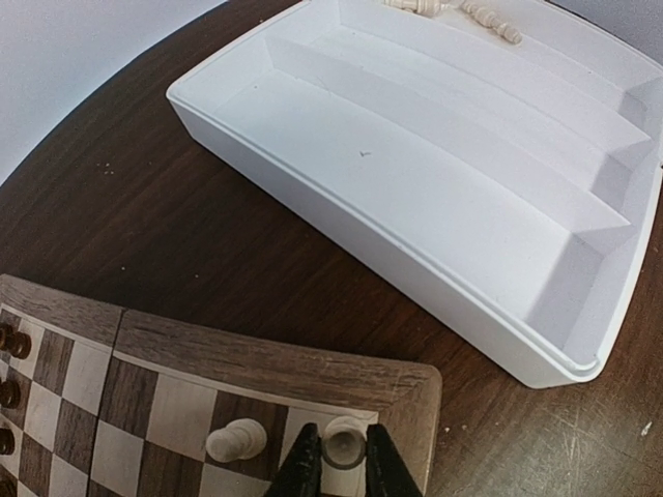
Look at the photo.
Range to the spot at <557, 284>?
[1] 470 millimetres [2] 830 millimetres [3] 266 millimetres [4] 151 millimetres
[4] 151 millimetres
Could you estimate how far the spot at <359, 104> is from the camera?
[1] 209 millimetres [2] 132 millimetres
[1] 209 millimetres
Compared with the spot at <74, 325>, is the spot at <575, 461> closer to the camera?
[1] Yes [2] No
[1] Yes
